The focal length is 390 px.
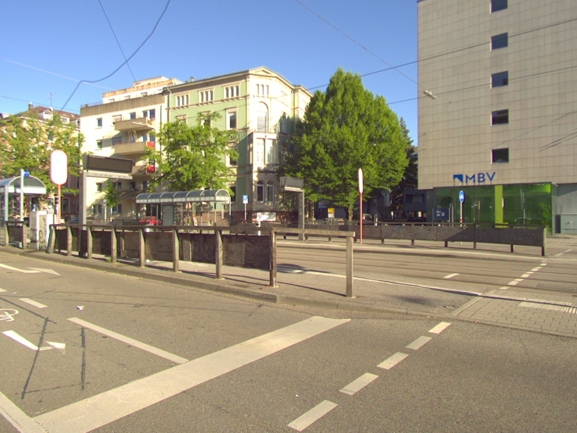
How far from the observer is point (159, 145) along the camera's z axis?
37123 mm

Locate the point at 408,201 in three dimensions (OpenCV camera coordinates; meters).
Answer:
(22.29, -2.77, 75.94)

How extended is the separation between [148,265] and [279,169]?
33.6m

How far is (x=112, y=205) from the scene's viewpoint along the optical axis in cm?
4359

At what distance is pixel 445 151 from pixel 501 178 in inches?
213

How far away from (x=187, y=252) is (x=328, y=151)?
26.8 m

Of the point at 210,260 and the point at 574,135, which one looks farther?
the point at 574,135

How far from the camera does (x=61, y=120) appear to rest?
47518 mm

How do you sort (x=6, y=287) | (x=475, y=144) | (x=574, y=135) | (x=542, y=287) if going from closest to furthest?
(x=6, y=287)
(x=542, y=287)
(x=574, y=135)
(x=475, y=144)

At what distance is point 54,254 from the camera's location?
42.2ft

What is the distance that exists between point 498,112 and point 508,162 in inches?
212

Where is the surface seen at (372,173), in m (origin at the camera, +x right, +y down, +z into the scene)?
(7.55, -3.82, 36.24)

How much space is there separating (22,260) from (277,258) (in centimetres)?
975

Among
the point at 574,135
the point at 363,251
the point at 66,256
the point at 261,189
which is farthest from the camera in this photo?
the point at 261,189

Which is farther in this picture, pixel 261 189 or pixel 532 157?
pixel 261 189

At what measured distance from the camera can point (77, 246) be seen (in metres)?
12.0

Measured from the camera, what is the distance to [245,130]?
40.8 m

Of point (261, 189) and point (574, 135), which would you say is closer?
point (574, 135)

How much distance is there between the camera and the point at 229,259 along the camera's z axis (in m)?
7.88

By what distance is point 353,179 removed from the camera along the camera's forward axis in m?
40.3

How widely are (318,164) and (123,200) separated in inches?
996

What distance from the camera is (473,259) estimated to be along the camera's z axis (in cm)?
1344

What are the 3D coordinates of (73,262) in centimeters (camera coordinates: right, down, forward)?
(-620, 129, 1091)
